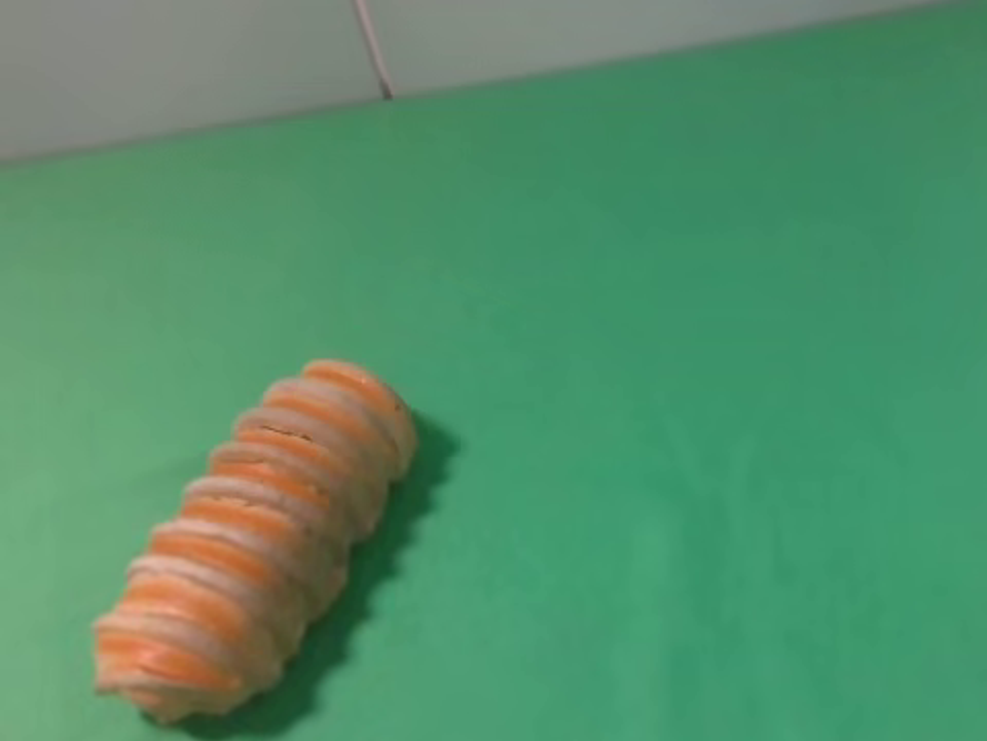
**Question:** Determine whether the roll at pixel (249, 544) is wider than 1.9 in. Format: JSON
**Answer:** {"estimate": true}

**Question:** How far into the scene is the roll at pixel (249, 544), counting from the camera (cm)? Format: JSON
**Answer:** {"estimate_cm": 41.8}

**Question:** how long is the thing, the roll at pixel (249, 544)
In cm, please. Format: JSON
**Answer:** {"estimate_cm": 13.9}

